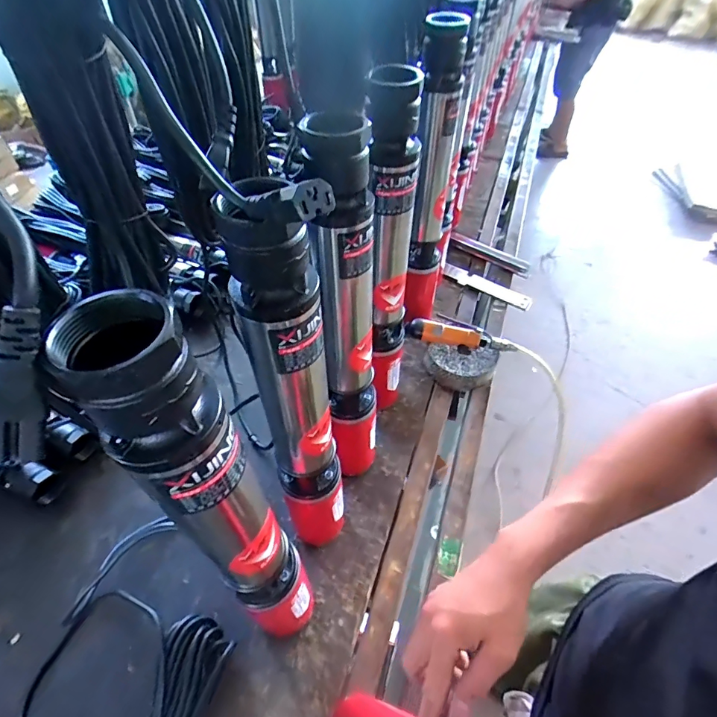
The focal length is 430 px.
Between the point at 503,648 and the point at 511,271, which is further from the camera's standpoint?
the point at 511,271

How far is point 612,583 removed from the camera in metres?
0.48

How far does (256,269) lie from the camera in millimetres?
276

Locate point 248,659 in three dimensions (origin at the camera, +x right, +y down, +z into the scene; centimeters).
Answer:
(-14.0, 38.3, 54.3)

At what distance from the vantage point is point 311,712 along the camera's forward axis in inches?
19.95

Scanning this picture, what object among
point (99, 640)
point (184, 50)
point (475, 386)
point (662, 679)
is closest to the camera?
point (662, 679)

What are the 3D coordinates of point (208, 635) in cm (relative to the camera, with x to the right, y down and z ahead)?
(-18.7, 34.4, 53.1)

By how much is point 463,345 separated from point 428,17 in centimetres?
52.4

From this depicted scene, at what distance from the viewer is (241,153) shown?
0.50 m

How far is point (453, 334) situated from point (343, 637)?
53.7 cm

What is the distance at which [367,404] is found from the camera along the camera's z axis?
586mm

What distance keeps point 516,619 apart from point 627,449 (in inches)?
7.10

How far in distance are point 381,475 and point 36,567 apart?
534mm

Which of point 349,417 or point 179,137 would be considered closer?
point 179,137

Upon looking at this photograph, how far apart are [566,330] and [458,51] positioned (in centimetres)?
209.2

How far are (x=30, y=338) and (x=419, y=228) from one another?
2.124 feet

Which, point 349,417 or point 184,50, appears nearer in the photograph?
point 184,50

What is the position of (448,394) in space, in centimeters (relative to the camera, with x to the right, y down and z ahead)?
(17.5, 7.1, 83.5)

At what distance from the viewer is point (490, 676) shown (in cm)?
34.0

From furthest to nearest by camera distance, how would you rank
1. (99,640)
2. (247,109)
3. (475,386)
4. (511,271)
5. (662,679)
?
(511,271) > (475,386) > (99,640) > (247,109) > (662,679)

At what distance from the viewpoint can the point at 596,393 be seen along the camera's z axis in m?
1.89

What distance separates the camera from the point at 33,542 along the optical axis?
65.5cm

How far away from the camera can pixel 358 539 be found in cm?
64.9
